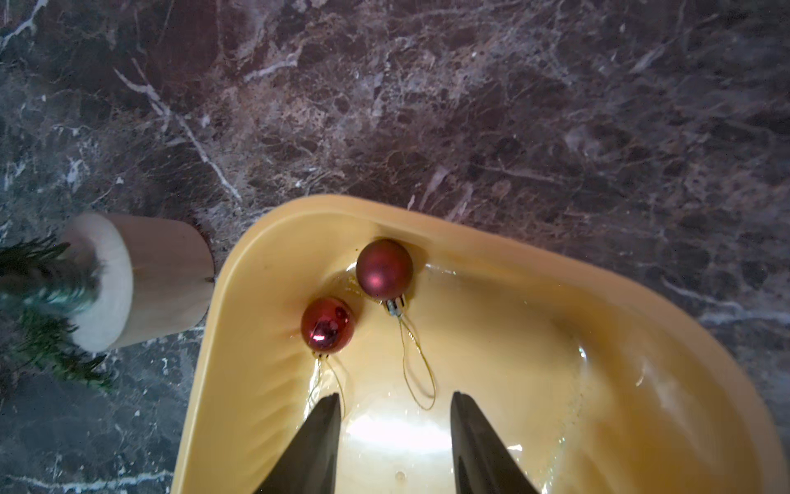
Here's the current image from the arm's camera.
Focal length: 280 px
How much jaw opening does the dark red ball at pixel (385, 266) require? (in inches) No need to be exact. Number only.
1
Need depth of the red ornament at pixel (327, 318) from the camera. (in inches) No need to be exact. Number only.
6
